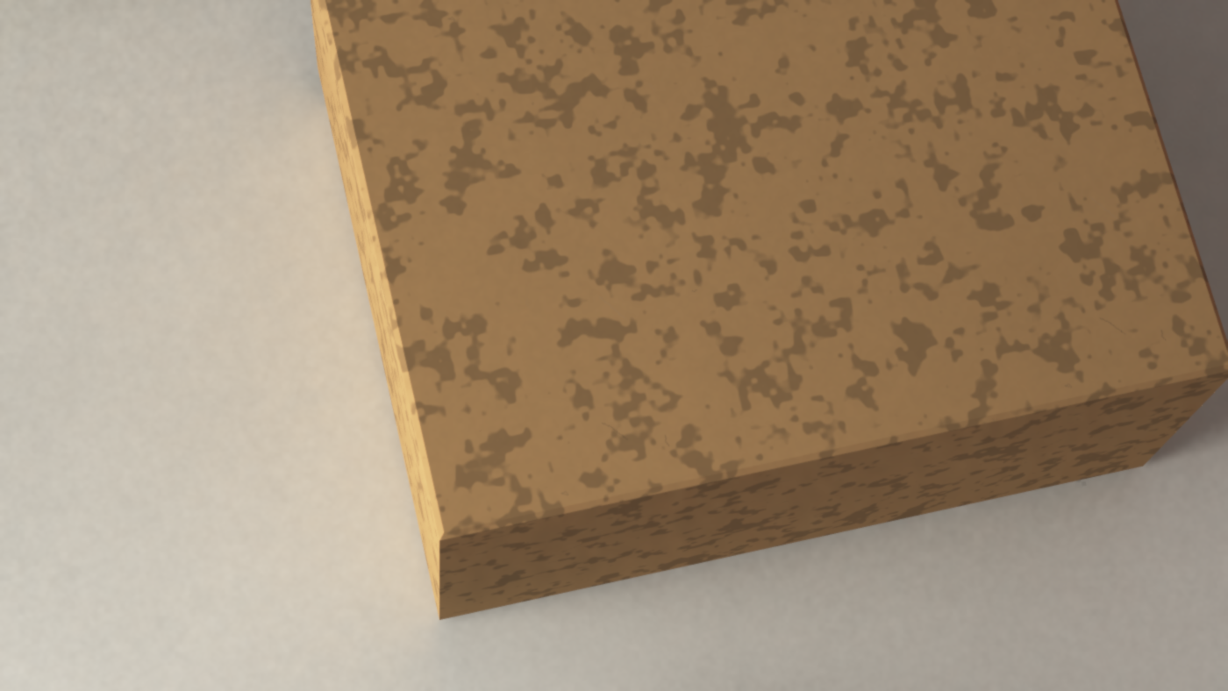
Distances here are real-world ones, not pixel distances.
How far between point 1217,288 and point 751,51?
0.101m

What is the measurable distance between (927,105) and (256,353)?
0.116 metres

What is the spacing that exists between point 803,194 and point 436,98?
55mm

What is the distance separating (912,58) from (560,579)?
0.312ft

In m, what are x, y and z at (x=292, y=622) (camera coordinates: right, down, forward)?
(-0.050, 0.043, 0.406)

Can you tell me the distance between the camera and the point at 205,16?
17.21 inches

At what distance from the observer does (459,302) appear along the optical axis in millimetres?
367

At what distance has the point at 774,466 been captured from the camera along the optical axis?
36.4 cm

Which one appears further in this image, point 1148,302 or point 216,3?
point 216,3

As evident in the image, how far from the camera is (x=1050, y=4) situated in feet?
1.272

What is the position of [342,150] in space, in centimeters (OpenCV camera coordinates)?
(-4.2, -3.0, 40.6)

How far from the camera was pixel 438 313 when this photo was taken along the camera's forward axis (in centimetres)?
36.7

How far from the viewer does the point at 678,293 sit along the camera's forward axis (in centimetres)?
37.0

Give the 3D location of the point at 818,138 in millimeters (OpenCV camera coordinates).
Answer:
(30, -30, 379)

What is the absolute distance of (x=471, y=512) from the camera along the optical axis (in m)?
0.358

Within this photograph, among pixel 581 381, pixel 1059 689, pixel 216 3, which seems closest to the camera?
pixel 581 381

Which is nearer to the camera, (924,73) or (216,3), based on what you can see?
(924,73)

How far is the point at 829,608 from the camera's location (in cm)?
41.2

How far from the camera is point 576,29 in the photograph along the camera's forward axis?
15.03 inches

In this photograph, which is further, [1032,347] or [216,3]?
[216,3]

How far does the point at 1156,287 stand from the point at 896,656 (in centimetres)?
7.5

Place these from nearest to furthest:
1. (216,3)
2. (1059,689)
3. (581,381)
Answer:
(581,381) < (1059,689) < (216,3)

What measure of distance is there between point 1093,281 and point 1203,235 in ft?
0.227
